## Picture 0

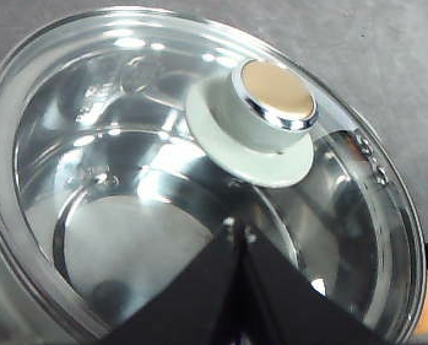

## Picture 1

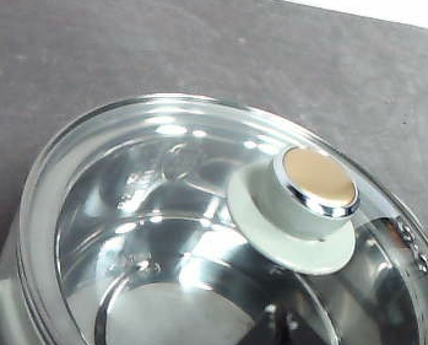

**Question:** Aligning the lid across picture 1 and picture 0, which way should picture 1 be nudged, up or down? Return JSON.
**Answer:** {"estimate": "up"}

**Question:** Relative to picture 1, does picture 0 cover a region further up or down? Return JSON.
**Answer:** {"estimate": "down"}

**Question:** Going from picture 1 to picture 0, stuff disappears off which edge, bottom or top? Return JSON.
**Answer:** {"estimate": "top"}

